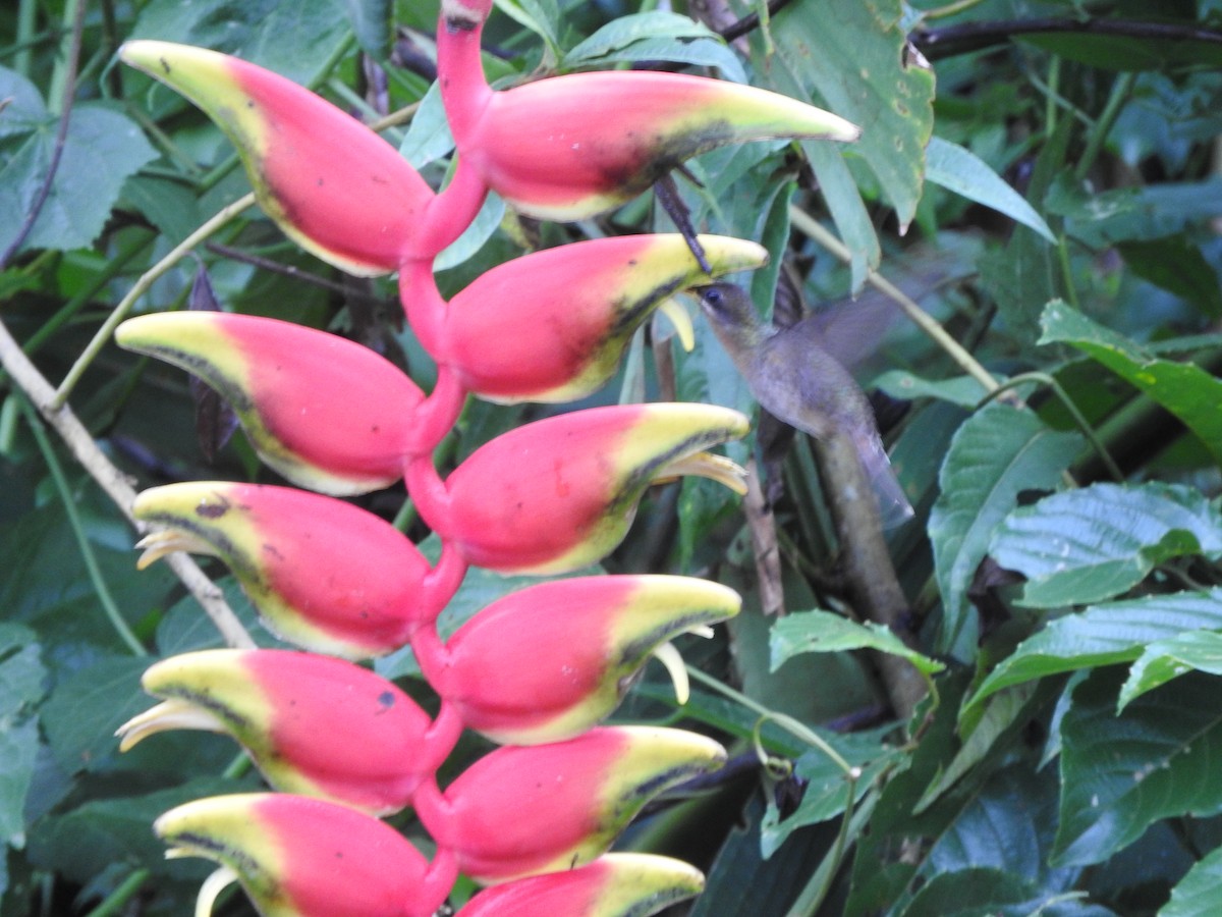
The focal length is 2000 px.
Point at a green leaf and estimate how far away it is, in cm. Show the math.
Pixel: (985, 500)
Opposite edges: (936, 647), (1021, 412)
Apparent span = √((1021 − 936)² + (647 − 412)²) = 250 px
Actual span ≈ 9.0 cm
Distance from the camera = focal length × actual span ÷ apparent span = 2000 × 9.0 ÷ 250 = 72.0 cm
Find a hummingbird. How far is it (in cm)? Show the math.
Pixel: (802, 385)
Opposite edges: (708, 285), (910, 515)
Apparent span = √((910 − 708)² + (515 − 285)²) = 306 px
Actual span ≈ 10.0 cm
Distance from the camera = focal length × actual span ÷ apparent span = 2000 × 10.0 ÷ 306 = 65.4 cm
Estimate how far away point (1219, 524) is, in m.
0.670
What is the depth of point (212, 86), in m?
0.442
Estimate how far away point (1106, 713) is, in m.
0.624
